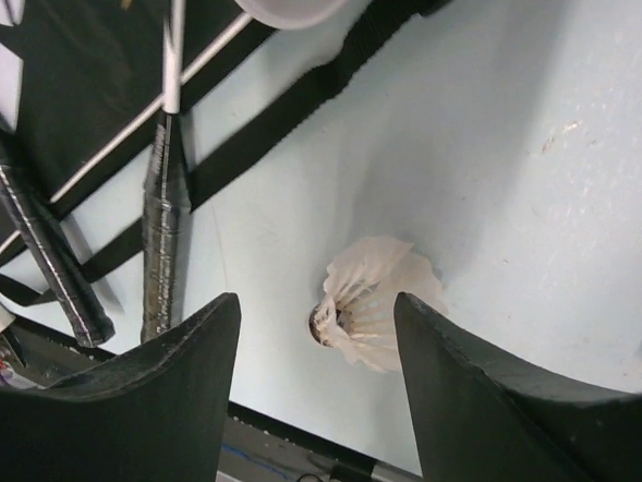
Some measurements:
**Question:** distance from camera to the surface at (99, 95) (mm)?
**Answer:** Estimated at 230 millimeters.

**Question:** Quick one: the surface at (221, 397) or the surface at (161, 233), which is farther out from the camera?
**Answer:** Farther: the surface at (161, 233)

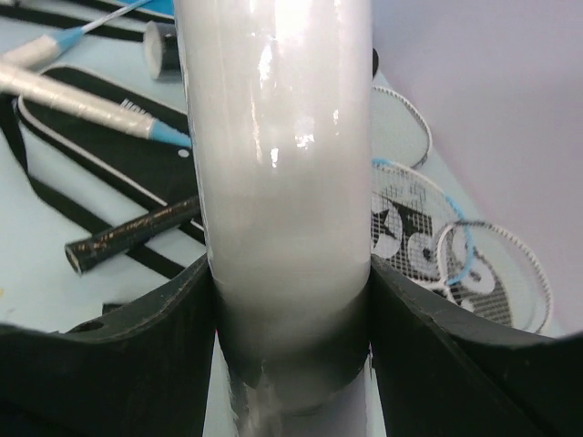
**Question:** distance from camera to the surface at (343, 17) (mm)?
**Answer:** Estimated at 92 millimeters.

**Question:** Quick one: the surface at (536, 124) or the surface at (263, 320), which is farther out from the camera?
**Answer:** Farther: the surface at (536, 124)

